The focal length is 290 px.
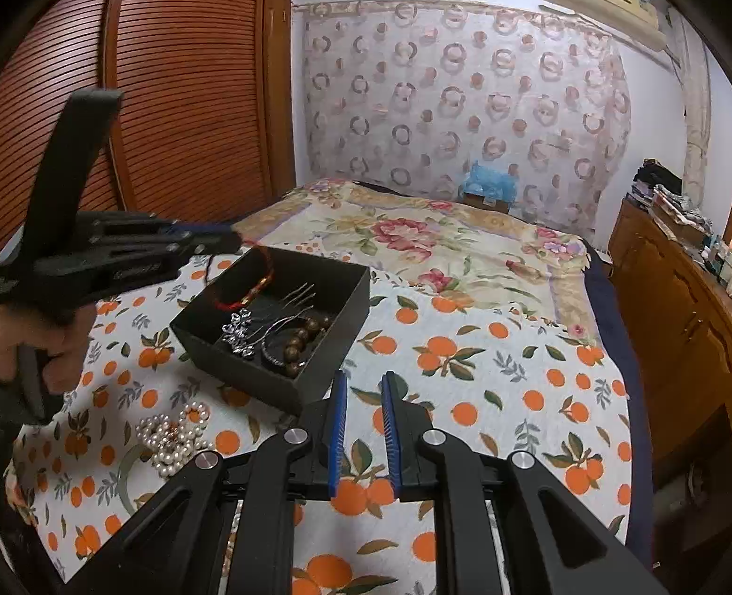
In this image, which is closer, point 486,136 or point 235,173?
point 235,173

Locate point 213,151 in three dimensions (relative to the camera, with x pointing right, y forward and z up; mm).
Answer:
(-592, 912, 577)

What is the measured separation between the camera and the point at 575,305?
755 mm

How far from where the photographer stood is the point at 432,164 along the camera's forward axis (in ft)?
6.029

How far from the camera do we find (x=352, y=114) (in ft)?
5.948

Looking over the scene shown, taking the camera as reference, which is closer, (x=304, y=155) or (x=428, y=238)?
(x=428, y=238)

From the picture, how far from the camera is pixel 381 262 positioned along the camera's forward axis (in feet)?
2.937

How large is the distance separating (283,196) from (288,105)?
1.073 metres

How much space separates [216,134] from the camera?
2.936 feet

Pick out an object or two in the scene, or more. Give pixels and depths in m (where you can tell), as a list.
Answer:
- orange-print cloth [483,369]: 0.235 m
- floral bedspread [436,241]: 1.022 m
- wooden cabinet [684,313]
- silver flower hairpin [237,332]: 0.253 m
- bracelet [254,290]
- wooden slatted door [176,110]: 0.679 m

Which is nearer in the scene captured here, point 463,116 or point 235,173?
point 235,173

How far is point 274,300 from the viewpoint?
29.9cm

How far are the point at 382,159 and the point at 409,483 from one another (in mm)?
2162

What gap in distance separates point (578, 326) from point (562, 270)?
327mm

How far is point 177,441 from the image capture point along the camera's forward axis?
0.534ft

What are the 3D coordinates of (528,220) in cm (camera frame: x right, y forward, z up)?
(111.9, 172.7, 54.4)

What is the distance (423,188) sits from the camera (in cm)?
197.0

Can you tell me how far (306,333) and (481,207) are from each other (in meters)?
1.695
